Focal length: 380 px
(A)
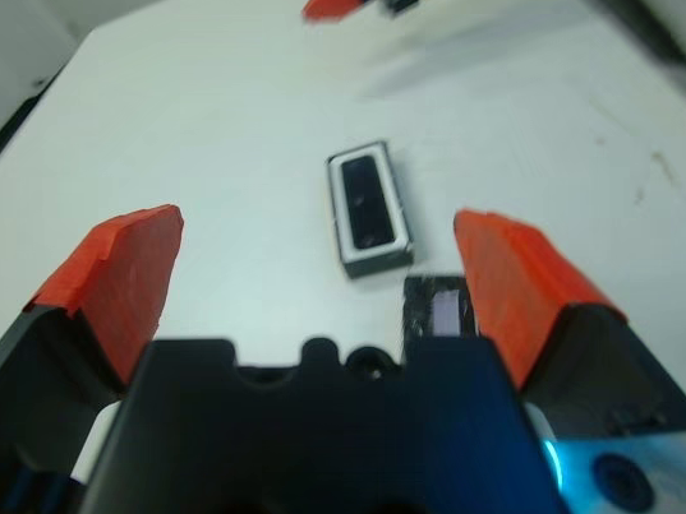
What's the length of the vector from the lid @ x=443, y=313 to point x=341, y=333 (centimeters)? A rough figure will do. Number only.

7

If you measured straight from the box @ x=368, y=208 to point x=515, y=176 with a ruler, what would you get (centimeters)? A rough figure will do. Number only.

11

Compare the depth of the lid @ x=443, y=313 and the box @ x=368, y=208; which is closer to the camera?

lid

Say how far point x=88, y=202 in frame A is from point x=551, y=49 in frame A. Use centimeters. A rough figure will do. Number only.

53

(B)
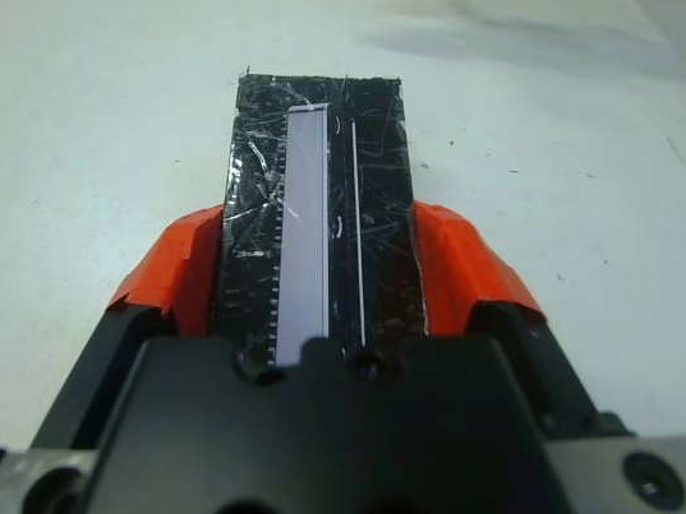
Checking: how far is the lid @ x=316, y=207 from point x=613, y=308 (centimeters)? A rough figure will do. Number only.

12

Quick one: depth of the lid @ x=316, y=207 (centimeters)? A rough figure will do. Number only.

12

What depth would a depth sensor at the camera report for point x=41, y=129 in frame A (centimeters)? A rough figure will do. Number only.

69

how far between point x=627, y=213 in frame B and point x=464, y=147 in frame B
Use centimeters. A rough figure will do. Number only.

8

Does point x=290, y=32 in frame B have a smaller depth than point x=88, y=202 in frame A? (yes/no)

Yes.

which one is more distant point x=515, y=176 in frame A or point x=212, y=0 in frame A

point x=212, y=0 in frame A

